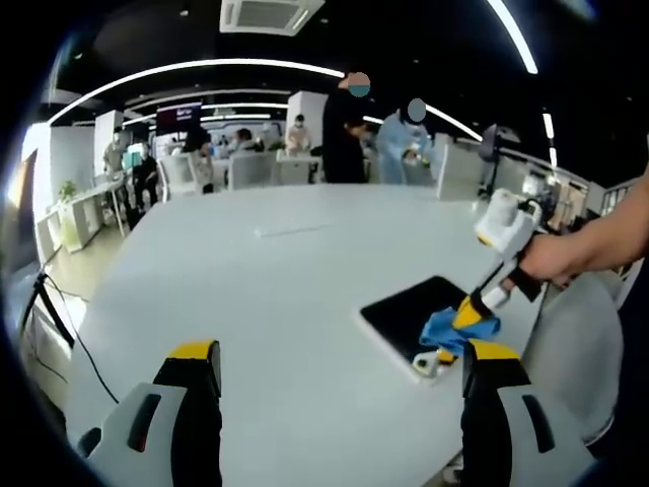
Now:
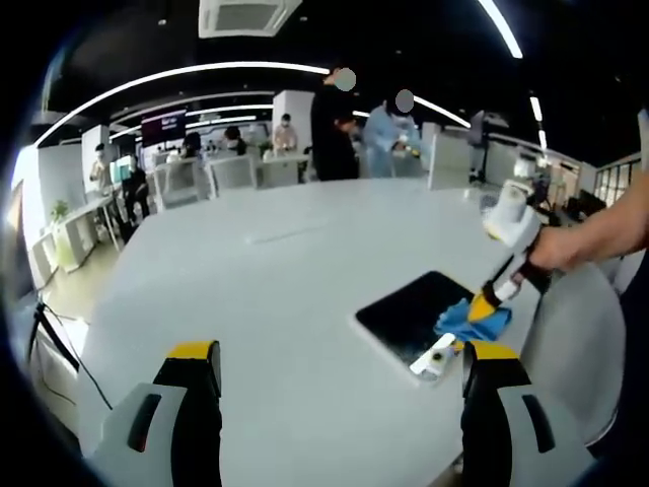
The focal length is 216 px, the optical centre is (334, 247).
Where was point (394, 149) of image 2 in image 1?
[406, 157]
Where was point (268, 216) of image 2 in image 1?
[277, 212]
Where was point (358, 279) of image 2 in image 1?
[364, 278]
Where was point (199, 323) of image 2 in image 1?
[202, 308]
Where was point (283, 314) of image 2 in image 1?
[288, 305]
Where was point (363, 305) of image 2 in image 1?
[368, 303]
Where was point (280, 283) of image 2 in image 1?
[286, 276]
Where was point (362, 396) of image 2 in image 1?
[362, 390]
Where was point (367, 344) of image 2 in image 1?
[370, 340]
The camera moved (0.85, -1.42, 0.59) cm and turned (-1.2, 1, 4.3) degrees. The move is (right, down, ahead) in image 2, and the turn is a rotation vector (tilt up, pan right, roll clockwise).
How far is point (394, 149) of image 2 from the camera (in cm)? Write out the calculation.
Same point in image 1: (406, 157)
Lens distortion: too large to triangulate
Depth: about 168.1 cm
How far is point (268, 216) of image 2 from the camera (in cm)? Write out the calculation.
Same point in image 1: (277, 212)
Lens distortion: small
Corrected for the turn = (277, 212) rotated by (1.2, -1, -4.3) degrees = (270, 212)
Parallax in y = 212 - 216 = -4 px, too small to triangulate
Depth: about 71.9 cm
